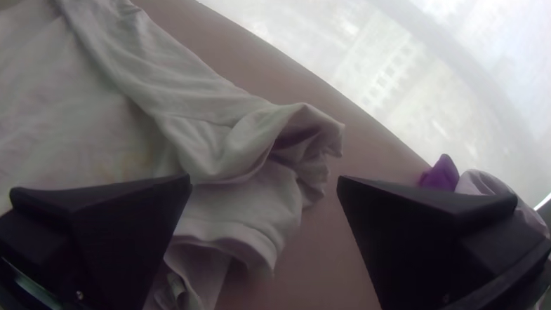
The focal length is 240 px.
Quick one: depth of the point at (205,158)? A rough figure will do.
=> approx. 0.15 m
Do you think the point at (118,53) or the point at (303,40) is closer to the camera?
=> the point at (118,53)
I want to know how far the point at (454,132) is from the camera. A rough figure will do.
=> approx. 0.48 m
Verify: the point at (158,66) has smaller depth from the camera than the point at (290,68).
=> yes
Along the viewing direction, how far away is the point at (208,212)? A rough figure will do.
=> approx. 0.14 m
